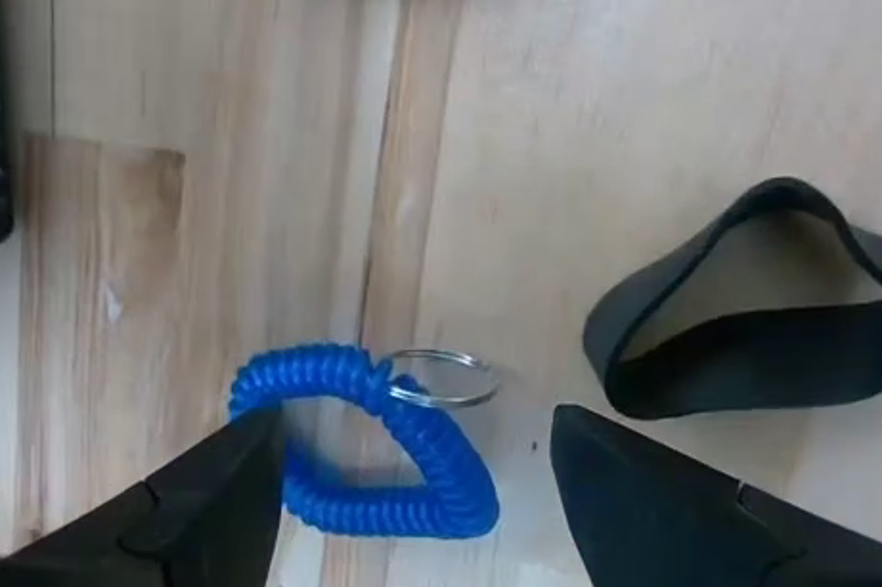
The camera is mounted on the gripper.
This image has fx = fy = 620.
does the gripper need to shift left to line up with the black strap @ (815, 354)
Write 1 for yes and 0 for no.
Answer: 0
